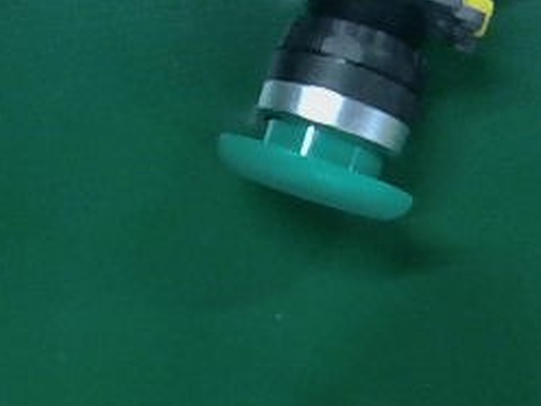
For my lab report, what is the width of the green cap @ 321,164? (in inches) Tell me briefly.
Just about 0.5 in.
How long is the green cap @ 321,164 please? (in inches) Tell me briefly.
close to 1.5 in
